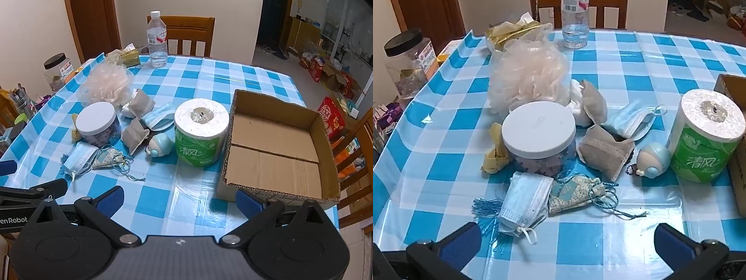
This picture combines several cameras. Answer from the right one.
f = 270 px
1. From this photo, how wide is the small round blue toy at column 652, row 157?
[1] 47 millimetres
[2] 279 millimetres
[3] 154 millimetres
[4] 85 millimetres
[1] 47 millimetres
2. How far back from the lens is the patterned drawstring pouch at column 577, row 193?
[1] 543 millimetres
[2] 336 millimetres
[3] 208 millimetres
[2] 336 millimetres
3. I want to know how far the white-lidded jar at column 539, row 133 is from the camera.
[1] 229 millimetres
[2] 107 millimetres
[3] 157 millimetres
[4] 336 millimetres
[4] 336 millimetres
